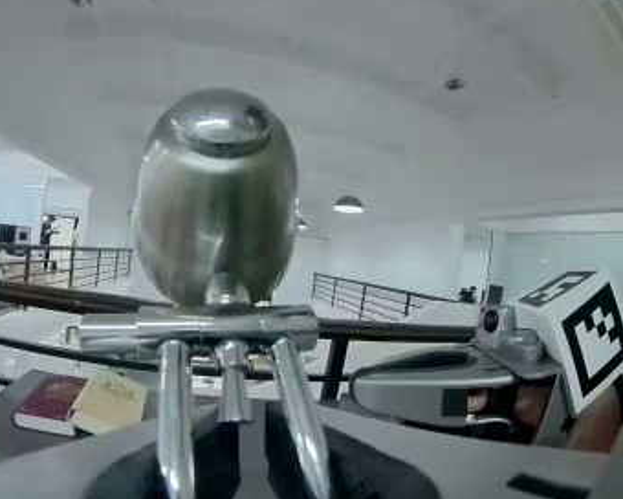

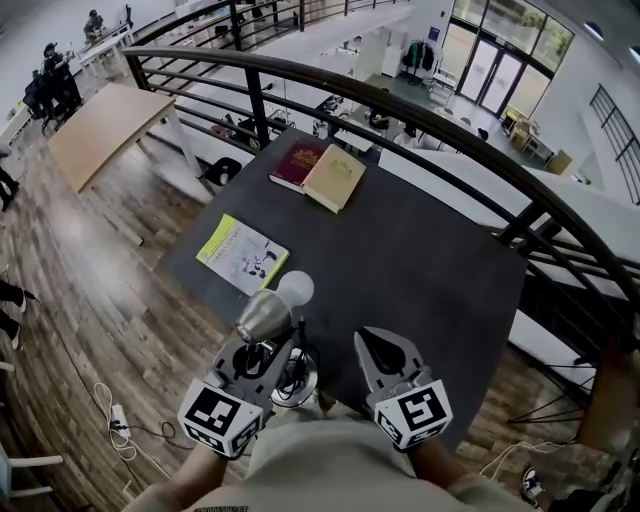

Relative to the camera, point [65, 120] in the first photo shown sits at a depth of 251.6 cm.
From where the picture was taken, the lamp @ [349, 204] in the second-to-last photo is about 488.8 cm away.
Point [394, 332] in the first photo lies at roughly 113.8 cm from the camera.
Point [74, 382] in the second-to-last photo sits 52.8 cm from the camera.
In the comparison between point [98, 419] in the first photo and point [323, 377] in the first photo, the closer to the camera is point [98, 419] in the first photo.
